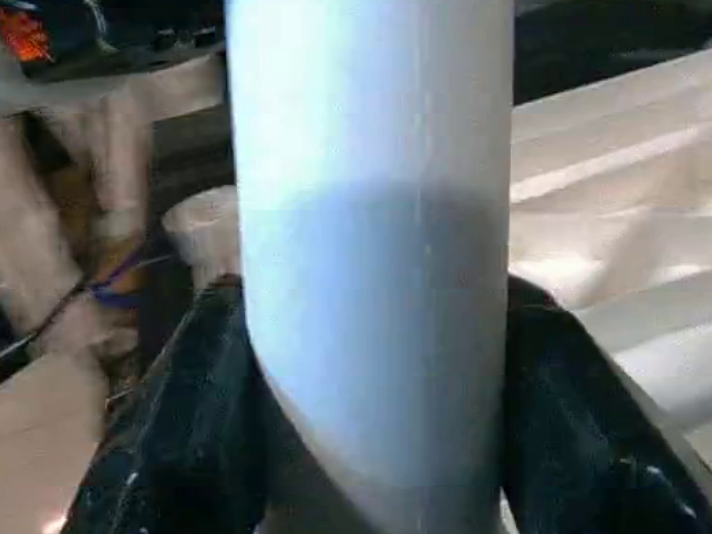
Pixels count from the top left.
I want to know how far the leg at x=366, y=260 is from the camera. Somewhere near 7.4 centimeters.
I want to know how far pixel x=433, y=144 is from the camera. Somewhere near 7.1 centimeters.
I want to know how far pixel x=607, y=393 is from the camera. Somewhere near 7.2 centimeters.
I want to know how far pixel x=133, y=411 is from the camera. Somewhere near 6.9 centimeters.
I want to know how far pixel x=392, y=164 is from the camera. Somewhere near 7.1 centimeters.
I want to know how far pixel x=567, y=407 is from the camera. Somewhere near 7.3 centimeters.
